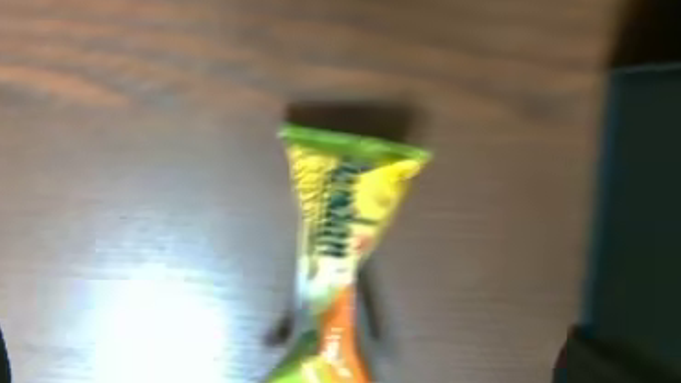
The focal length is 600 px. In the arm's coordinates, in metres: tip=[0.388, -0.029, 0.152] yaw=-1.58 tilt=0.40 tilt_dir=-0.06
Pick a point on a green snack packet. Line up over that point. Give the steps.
Green snack packet: pixel (339, 290)
Going straight down, the gripper lands at: (266, 199)
Error right in the picture ≈ 0.026 m
Error up in the picture ≈ -0.025 m
Picture right, in the arm's axes = (cos(yaw), sin(yaw)) = (cos(-1.58), sin(-1.58)) = (-0.009, -1.000)
Picture up, in the arm's axes = (-sin(yaw), cos(yaw)) = (1.000, -0.009)
Move = error right * picture right + error up * picture up = 0.026 * (-0.009, -1.000) + (-0.025) * (1.000, -0.009) = (-0.025, -0.026) m
Target = tip + move = (0.388, -0.029) + (-0.025, -0.026) = (0.363, -0.055) m
Length of the move = sqrt((-0.025)^2 + (-0.026)^2) = 0.036 m
Lined up already (within 0.02 m)? 0.036 >= 0.02, so no
